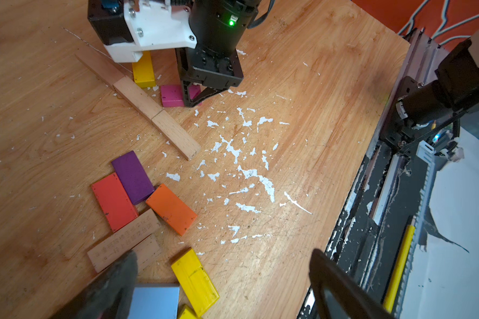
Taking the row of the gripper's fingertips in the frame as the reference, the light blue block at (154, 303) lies below it.
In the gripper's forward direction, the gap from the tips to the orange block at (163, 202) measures 115 millimetres.
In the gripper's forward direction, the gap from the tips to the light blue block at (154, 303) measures 43 millimetres.
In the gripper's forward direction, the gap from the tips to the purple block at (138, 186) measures 125 millimetres.
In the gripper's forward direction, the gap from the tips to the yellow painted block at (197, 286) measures 57 millimetres.
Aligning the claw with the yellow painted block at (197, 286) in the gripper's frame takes 29 millimetres left and 127 millimetres down.
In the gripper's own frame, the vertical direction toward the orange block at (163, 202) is down.
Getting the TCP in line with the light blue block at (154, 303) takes 73 millimetres left and 130 millimetres down.
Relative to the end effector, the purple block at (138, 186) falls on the left.
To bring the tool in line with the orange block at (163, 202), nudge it left.
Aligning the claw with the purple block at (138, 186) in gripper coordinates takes 107 millimetres left and 47 millimetres down.
